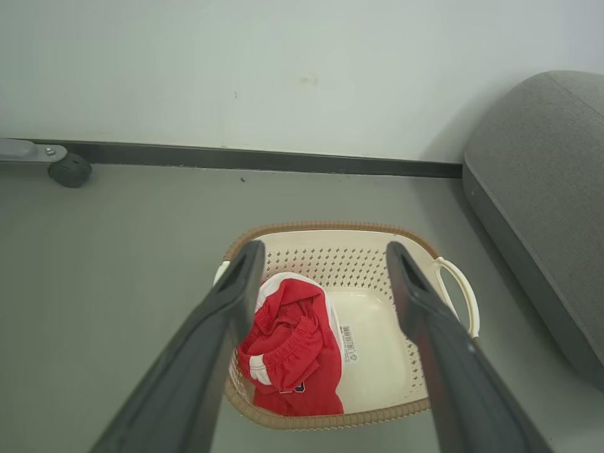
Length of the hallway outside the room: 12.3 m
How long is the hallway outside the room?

The hallway outside the room is 12.3 m long.

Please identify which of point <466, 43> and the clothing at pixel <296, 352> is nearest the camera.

The clothing at pixel <296, 352>.

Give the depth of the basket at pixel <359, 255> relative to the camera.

46.9 centimeters.

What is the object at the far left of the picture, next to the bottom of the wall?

It is a grey metal leg with a dark caster wheel on its end.

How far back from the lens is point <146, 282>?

48.7 centimeters.

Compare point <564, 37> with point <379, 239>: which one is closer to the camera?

Point <379, 239>.

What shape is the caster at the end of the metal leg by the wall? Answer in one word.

Round

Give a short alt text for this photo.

Red and white clothing in a laundry basket

